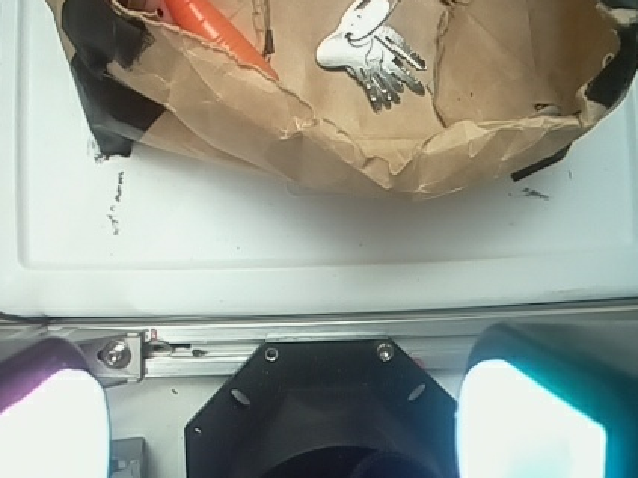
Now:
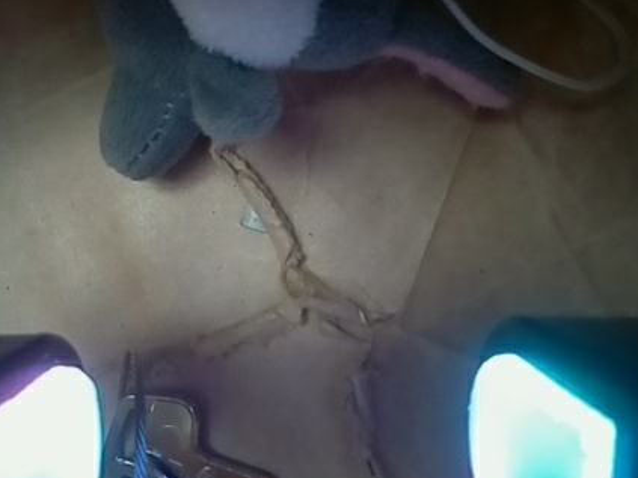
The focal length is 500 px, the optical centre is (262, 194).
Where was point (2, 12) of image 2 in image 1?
out of view
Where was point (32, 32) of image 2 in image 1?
out of view
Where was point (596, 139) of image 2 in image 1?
out of view
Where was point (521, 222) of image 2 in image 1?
out of view
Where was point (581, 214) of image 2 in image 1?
out of view
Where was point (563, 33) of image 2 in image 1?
out of view
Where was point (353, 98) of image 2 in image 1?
out of view
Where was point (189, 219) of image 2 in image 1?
out of view
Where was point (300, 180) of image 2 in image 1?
out of view
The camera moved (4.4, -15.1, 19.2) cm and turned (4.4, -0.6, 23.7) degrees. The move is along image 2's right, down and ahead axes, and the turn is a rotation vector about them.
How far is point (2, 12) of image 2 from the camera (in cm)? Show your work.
Match in image 1: out of view, so can't triangulate
Depth by eye ~ 10.4 cm
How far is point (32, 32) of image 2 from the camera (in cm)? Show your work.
Match in image 1: out of view, so can't triangulate
Depth by eye ~ 10.6 cm
